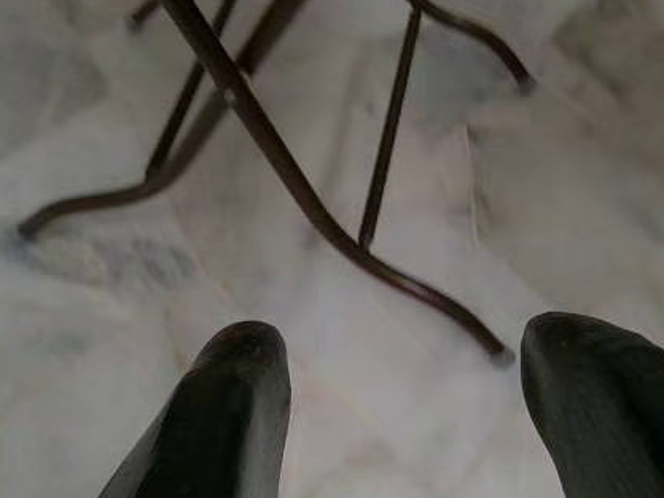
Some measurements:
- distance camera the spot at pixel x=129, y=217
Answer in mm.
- 867 millimetres
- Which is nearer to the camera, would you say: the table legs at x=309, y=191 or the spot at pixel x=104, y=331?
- The table legs at x=309, y=191
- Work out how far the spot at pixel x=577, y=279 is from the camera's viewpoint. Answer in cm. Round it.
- 85 centimetres
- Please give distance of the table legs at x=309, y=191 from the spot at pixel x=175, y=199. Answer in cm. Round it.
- 32 centimetres
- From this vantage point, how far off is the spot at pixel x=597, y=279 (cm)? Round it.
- 85 centimetres
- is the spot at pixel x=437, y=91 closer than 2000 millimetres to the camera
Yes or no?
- Yes
